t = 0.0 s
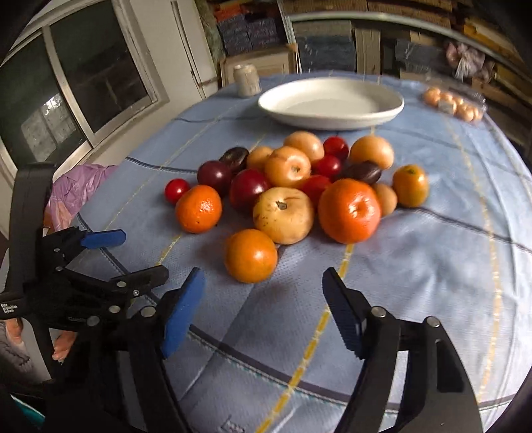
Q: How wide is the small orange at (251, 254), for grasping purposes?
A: 1.5 in
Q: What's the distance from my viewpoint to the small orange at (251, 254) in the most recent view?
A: 5.3 in
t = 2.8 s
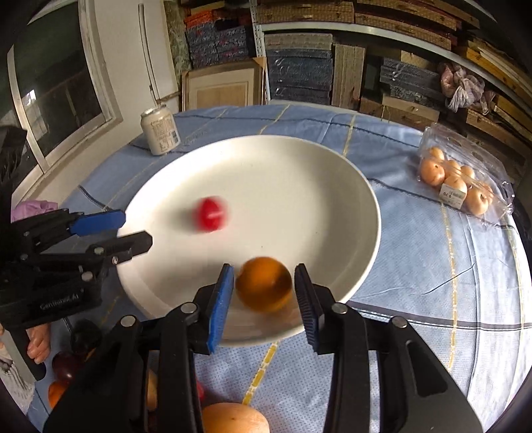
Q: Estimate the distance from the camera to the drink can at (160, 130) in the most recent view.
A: 12.4 in
